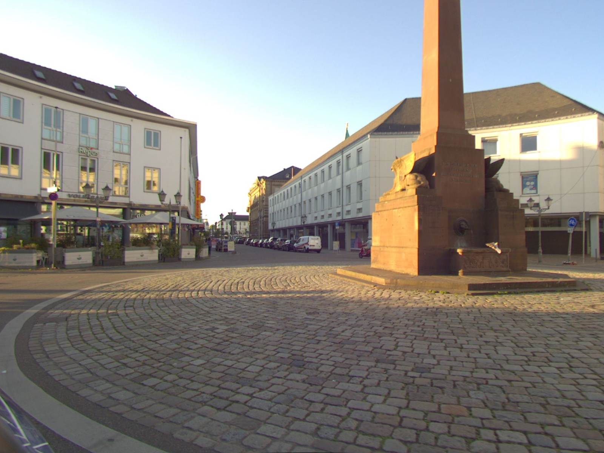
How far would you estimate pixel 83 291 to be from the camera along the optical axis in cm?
1075

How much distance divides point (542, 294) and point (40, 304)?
445 inches

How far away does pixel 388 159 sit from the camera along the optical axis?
3707 centimetres

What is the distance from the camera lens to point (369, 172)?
37.2 m

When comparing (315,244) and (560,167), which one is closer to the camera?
(560,167)

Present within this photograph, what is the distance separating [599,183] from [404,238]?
29.1m

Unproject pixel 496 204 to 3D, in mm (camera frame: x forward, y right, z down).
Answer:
(10859, 5661, -609)

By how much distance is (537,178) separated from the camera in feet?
109

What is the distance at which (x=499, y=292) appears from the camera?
26.8ft

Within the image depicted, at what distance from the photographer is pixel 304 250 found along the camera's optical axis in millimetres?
41056

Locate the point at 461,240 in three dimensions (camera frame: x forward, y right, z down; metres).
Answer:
(10.84, 4.63, 0.40)

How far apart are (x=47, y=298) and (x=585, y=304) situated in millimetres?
12186

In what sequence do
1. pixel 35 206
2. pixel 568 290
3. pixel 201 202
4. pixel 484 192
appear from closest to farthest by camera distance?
pixel 568 290 < pixel 484 192 < pixel 35 206 < pixel 201 202

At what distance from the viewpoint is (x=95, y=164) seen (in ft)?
93.3

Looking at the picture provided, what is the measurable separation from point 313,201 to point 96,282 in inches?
1738

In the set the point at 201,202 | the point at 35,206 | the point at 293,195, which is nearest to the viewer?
the point at 35,206

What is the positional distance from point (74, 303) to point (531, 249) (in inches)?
487

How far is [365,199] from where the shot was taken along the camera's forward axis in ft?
125

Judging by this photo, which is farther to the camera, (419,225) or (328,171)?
(328,171)

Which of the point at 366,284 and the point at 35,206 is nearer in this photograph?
the point at 366,284

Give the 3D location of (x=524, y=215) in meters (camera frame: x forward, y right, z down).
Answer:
(10.82, 6.47, -0.32)

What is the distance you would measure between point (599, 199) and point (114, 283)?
3534 centimetres

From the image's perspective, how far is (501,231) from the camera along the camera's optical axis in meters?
10.6
